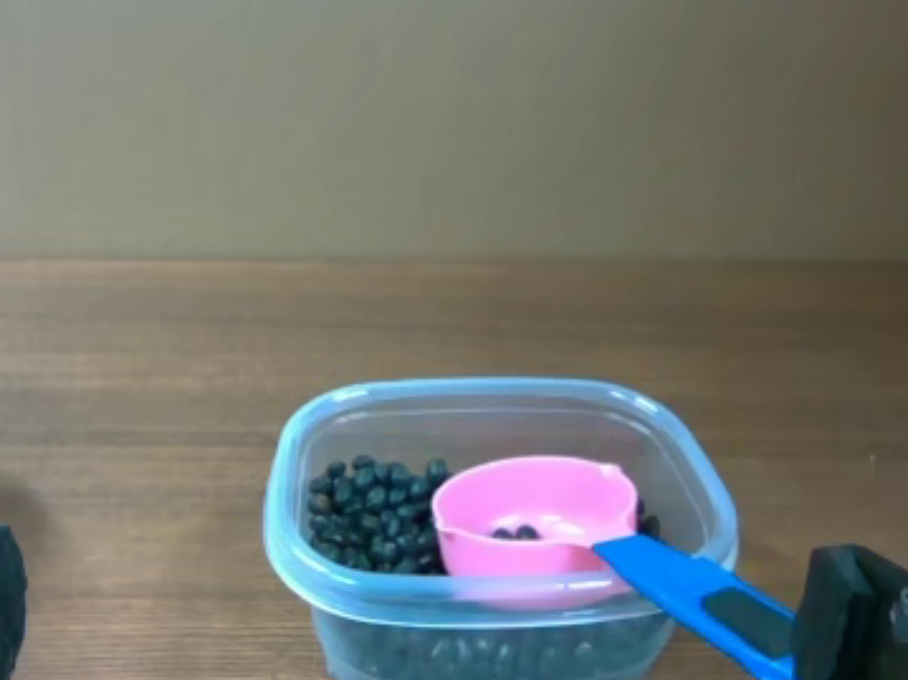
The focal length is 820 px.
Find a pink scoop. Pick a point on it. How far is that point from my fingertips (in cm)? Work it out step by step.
Where the fingertips would meet: at (422, 582), depth ≈ 9.5 cm
Pink scoop: at (570, 496), depth ≈ 32.4 cm
Ahead = object depth − fingertip depth = 32.4 − 9.5 = 22.9 cm
Right of the fingertips ≈ 5.8 cm
Down from the fingertips ≈ 5.0 cm
Straight-line distance = √(ahead² + right² + down²) = √(22.9² + 5.8² + 5.0²) = 24.1 cm
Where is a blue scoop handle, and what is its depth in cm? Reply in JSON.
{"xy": [739, 620], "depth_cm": 21.2}
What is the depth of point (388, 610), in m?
0.24
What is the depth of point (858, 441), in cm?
44.7
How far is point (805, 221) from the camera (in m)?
0.66
